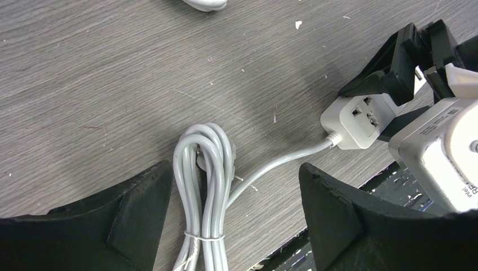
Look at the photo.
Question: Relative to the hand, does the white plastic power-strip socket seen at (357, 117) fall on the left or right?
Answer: right

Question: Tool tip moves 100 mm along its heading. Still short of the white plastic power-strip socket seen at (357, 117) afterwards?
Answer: no

